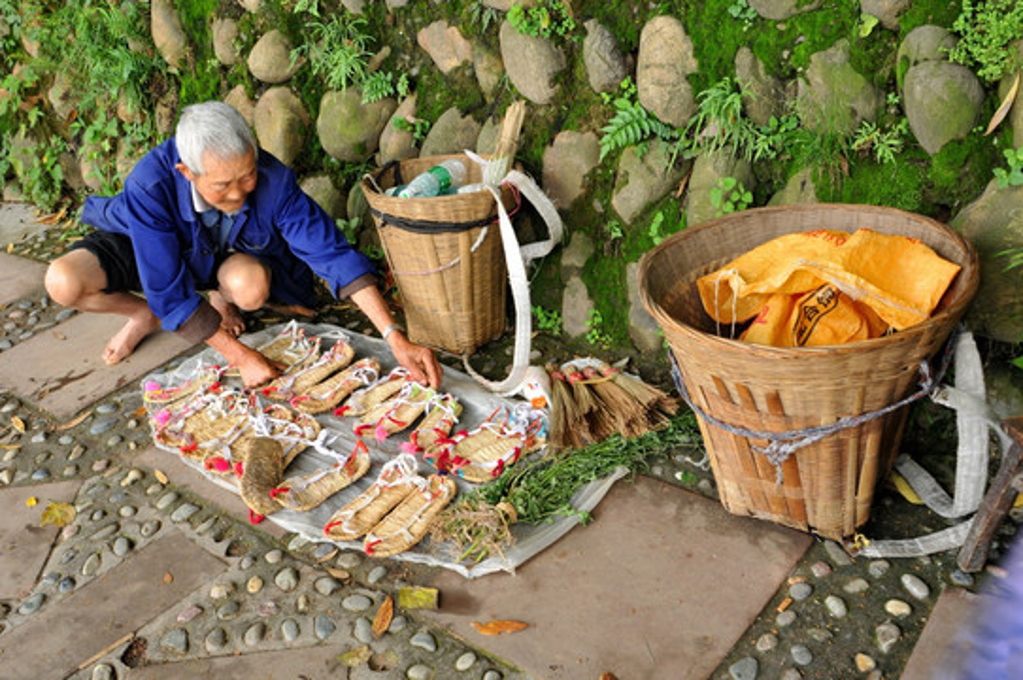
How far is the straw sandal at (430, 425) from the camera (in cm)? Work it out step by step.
Edge pixels: (453, 396), (412, 454)
Actual size ≈ 24.2 cm
Apparent size = √((453 - 412)² + (454 - 396)²) = 71 px
Focal length ≈ 840 px
Depth = focal length · actual size / apparent size = 840 · 24.2 / 71 = 286.3 cm
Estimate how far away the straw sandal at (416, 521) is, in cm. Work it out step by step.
Edge pixels: (370, 556), (453, 480)
Actual size ≈ 33.2 cm
Apparent size = √((453 - 370)² + (556 - 480)²) = 113 px
Depth = focal length · actual size / apparent size = 840 · 33.2 / 113 = 246.8 cm
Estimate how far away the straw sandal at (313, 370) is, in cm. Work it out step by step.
Edge pixels: (268, 397), (350, 344)
Actual size ≈ 37.8 cm
Apparent size = √((350 - 268)² + (397 - 344)²) = 98 px
Depth = focal length · actual size / apparent size = 840 · 37.8 / 98 = 324.0 cm
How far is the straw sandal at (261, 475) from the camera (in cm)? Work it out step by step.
Edge pixels: (265, 436), (255, 523)
Actual size ≈ 27.4 cm
Apparent size = √((265 - 255)² + (523 - 436)²) = 88 px
Depth = focal length · actual size / apparent size = 840 · 27.4 / 88 = 261.5 cm
